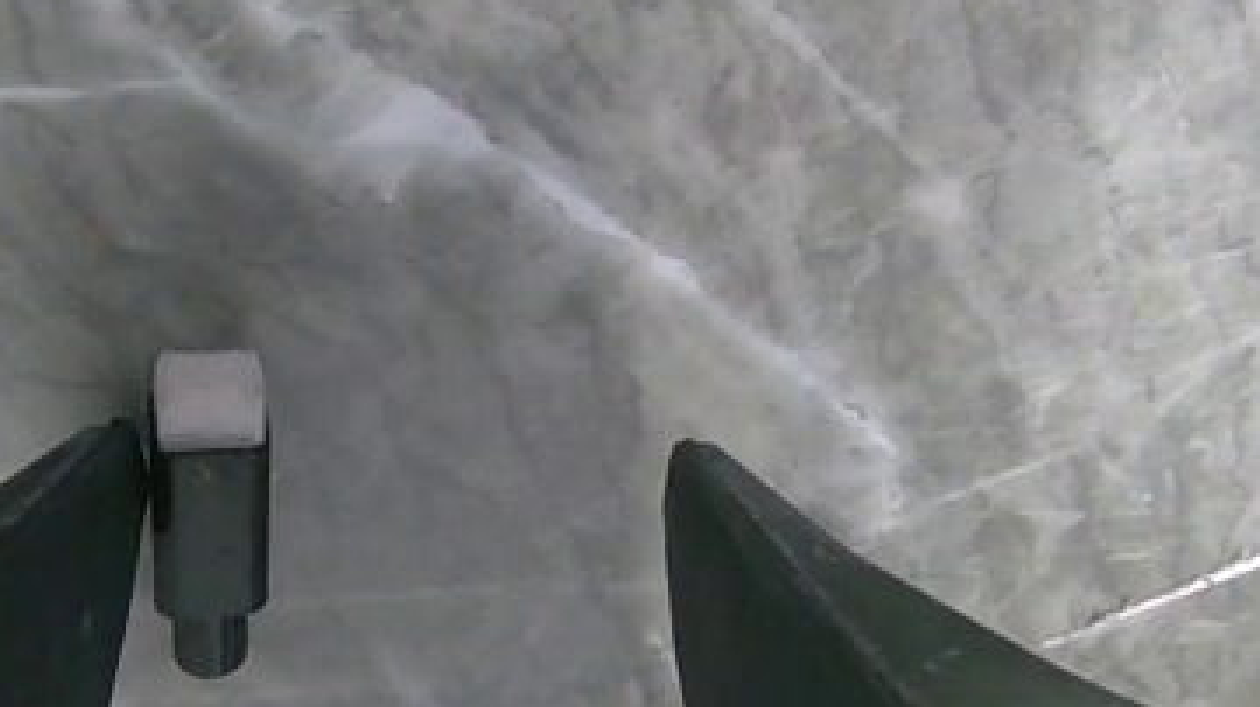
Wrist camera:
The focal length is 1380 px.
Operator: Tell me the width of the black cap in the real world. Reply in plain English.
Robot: That'd be about 1.2 cm.
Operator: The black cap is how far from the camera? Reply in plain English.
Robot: The camera is 14.8 cm from the black cap.
